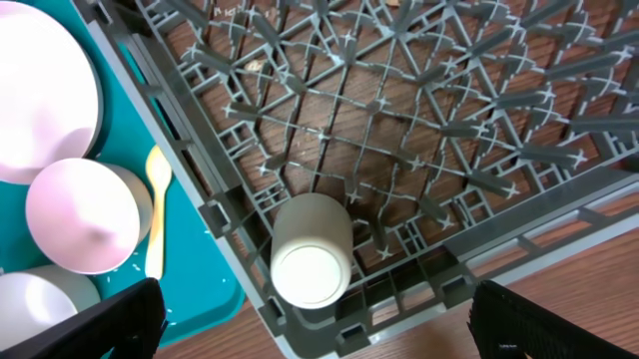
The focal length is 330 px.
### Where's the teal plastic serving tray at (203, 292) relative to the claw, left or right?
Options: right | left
left

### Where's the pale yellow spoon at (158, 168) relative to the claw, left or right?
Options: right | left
left

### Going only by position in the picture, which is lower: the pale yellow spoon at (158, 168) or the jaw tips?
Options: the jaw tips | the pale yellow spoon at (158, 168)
the jaw tips

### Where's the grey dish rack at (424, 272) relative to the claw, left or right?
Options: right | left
right

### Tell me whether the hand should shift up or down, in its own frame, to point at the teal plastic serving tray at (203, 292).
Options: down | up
down

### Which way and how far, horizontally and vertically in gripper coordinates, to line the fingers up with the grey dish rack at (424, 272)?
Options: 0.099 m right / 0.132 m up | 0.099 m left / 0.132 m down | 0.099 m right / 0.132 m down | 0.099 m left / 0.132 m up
0.099 m right / 0.132 m down

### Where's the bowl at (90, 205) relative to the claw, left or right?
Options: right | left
left

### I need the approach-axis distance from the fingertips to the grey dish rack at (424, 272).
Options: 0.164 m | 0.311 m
0.164 m

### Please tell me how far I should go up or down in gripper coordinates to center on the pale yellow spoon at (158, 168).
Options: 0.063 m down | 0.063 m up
0.063 m down

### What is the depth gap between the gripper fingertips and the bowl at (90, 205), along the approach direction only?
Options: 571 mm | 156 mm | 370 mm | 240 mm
240 mm

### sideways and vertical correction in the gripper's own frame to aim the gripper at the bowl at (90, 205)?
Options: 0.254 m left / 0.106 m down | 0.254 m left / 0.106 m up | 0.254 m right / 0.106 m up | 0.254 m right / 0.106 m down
0.254 m left / 0.106 m down

